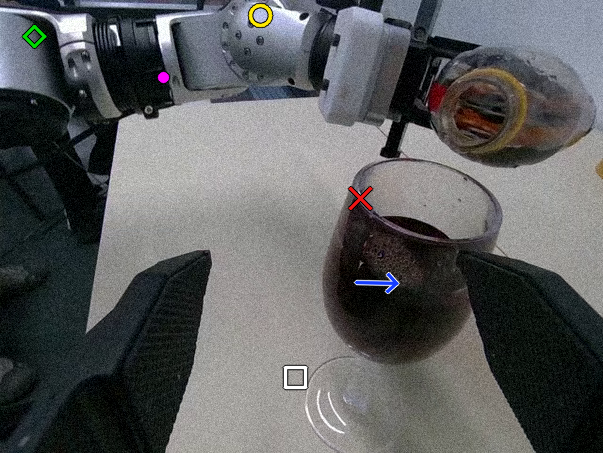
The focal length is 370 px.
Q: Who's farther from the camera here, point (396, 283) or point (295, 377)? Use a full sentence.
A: Between point (295, 377) and point (396, 283), the one that lies farther from the camera is point (295, 377).
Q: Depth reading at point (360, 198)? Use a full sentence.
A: The distance between the lens and point (360, 198) is 17.1 centimetres.
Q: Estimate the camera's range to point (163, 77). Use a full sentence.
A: The depth of point (163, 77) is 25.8 centimetres.
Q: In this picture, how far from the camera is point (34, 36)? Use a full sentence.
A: The estimated depth of point (34, 36) from the camera is 22.6 centimetres.
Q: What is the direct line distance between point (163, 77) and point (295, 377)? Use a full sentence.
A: Going straight from point (163, 77) to point (295, 377) covers 24.6 centimetres.
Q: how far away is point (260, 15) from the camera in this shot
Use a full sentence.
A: Seen from the camera, point (260, 15) lies at a depth of 23.4 centimetres.
